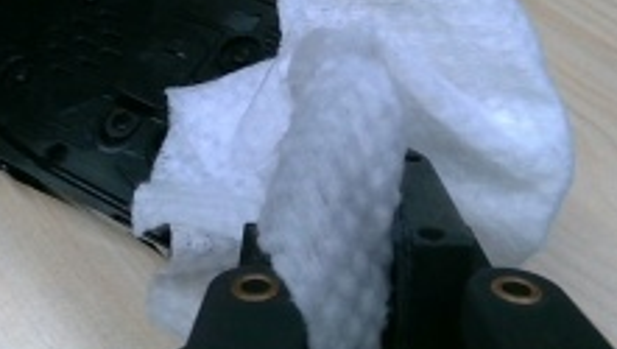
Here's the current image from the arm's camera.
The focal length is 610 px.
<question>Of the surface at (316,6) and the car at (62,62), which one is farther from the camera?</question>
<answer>car at (62,62)</answer>
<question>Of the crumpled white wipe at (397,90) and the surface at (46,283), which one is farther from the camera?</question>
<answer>surface at (46,283)</answer>
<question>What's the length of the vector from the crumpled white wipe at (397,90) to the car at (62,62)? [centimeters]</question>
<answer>8.8</answer>
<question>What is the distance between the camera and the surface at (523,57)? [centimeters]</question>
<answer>9.0</answer>
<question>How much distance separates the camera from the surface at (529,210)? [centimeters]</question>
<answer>9.8</answer>
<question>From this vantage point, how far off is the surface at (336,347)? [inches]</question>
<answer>2.9</answer>
